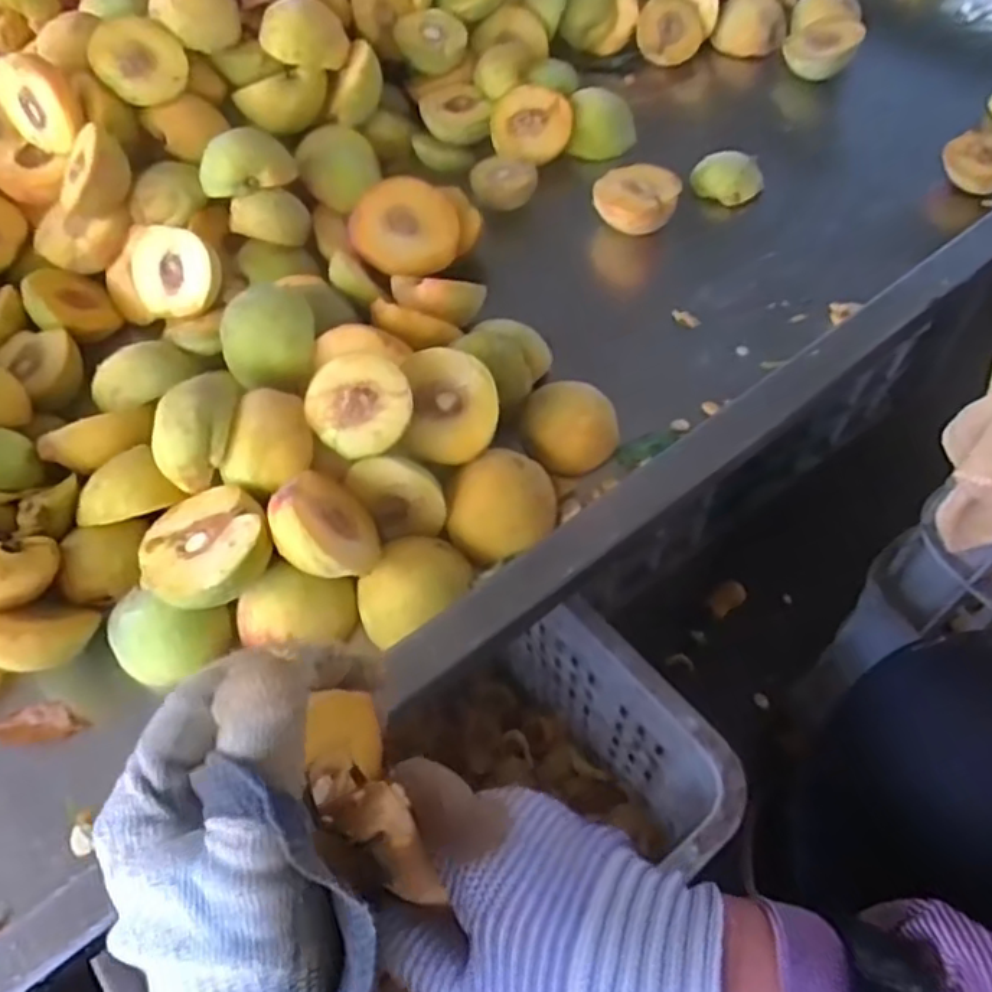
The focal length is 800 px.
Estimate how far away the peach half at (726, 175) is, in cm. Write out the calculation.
Endpoints: (689, 179), (764, 179)
Physical size ≈ 5.7 cm
Size in the image = 764 − 689 = 75 px
Depth = focal length × physical size / size in the image = 800 × 5.7 / 75 = 60.8 cm
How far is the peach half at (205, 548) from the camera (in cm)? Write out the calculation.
Endpoints: (137, 552), (272, 552)
Physical size ≈ 6.9 cm
Size in the image = 272 − 137 = 135 px
Depth = focal length × physical size / size in the image = 800 × 6.9 / 135 = 40.9 cm
